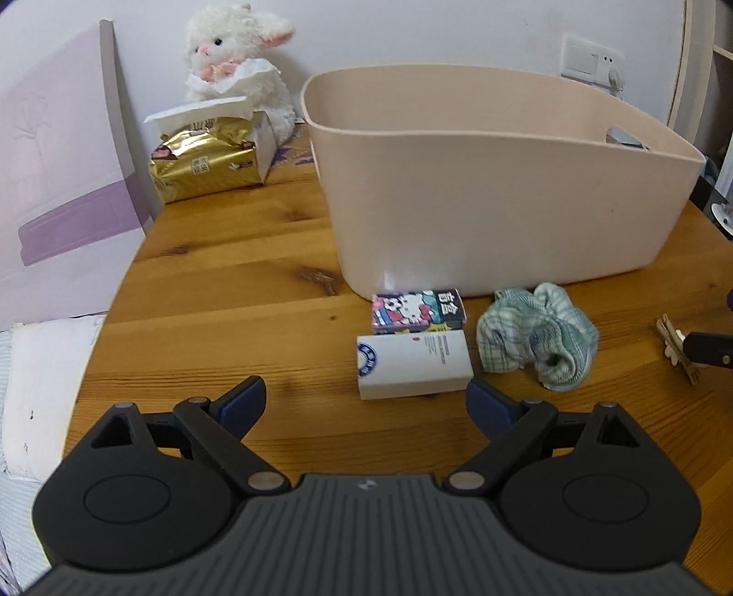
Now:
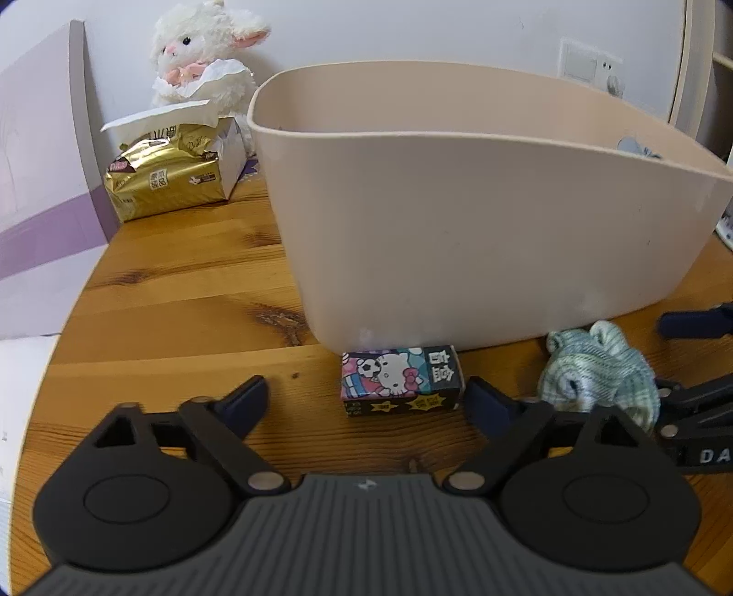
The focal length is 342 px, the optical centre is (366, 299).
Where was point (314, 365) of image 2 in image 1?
[347, 309]
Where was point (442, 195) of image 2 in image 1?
[443, 172]
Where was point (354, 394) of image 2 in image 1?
[382, 323]
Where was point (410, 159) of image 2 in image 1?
[422, 149]
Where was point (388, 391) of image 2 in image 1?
[408, 320]
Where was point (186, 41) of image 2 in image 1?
[218, 42]
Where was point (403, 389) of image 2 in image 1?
[419, 318]
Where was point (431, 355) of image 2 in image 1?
[440, 296]
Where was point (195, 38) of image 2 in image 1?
[226, 39]
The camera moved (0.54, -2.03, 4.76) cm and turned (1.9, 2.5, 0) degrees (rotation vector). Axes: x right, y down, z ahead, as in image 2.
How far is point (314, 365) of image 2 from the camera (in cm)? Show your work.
Same point in image 1: (347, 309)
Lens distortion: small
Without the rotation = (347, 309) rotated by (-1.9, -2.5, 0) degrees = (332, 320)
Parallax in y = 320 − 365 = -45 px
Pixels from centre = 320 − 299 = 21 px
Depth = (focal length × move down − pixels from centre × move ahead) / parallax = (342 × (-2.03) − 21 × 4.76) / (-45) = (-694.26 − 99.96) / (-45) = -794.22 / (-45) = 17.6 cm
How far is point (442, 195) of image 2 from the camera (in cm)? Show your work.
Same point in image 1: (443, 172)
Lens distortion: too large to triangulate
Depth by eye ≈ 9.2 cm
